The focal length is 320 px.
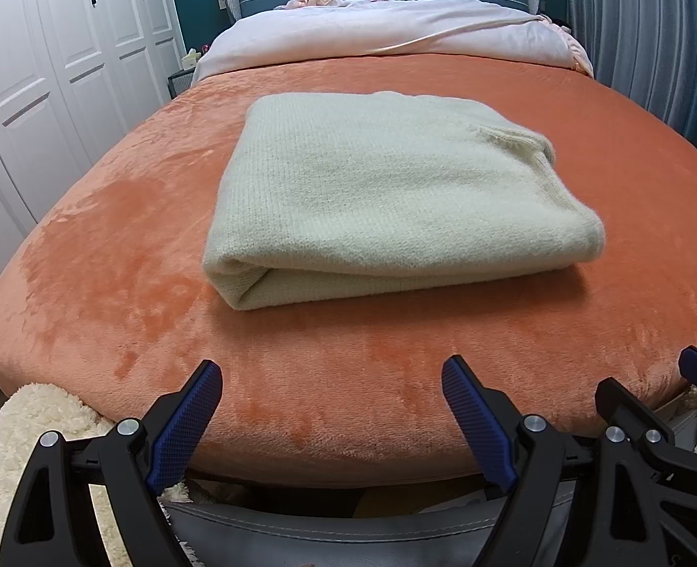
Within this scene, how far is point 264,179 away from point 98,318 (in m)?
0.17

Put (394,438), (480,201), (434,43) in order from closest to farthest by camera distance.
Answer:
(394,438) → (480,201) → (434,43)

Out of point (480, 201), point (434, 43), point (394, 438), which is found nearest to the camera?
point (394, 438)

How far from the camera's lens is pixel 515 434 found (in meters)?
0.07

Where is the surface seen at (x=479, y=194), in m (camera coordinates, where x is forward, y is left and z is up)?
(0.179, -0.082, 0.054)

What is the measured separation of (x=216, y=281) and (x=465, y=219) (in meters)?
0.14

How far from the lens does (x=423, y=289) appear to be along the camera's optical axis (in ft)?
0.64

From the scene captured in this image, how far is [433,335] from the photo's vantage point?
177mm

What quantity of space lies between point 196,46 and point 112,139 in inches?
40.40

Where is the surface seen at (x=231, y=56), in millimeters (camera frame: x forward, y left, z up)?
(818, 389, 775)

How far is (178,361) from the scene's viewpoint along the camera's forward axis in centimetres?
17.1

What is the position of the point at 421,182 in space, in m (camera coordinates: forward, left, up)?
(0.183, -0.045, 0.062)

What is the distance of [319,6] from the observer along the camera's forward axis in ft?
3.56

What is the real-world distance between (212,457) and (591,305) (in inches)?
10.70

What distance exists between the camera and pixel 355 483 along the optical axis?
0.16 meters

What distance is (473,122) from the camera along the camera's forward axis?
0.22 m

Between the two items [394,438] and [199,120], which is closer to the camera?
[394,438]

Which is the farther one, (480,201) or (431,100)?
(431,100)

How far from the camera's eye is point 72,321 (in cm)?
18.4

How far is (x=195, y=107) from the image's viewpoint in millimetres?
562

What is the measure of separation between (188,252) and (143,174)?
0.23 metres

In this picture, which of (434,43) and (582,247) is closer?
(582,247)

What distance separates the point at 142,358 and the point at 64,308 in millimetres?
118
